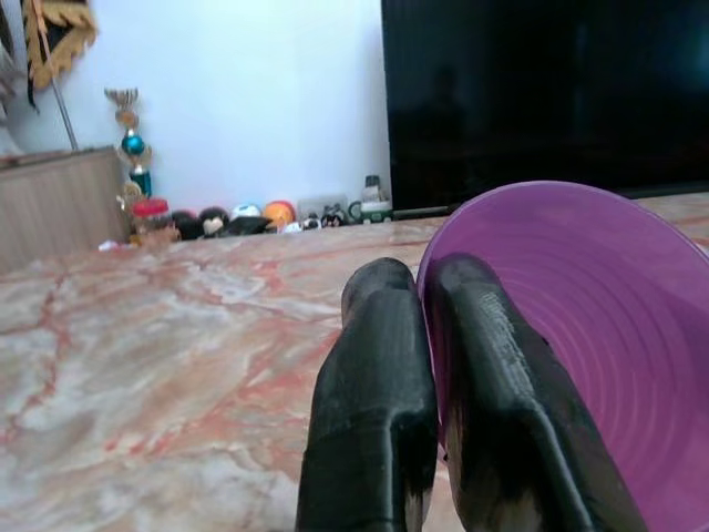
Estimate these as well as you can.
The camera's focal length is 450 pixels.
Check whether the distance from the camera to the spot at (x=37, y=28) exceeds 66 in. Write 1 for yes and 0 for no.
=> 0
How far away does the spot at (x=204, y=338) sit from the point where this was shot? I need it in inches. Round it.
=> Around 20 in.
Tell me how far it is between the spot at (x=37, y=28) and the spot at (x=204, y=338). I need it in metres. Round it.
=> Around 1.28 m.
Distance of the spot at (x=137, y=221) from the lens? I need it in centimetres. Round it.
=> Around 129 cm.
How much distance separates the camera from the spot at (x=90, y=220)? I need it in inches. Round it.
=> Around 48 in.
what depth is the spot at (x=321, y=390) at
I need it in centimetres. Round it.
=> Around 7 cm.
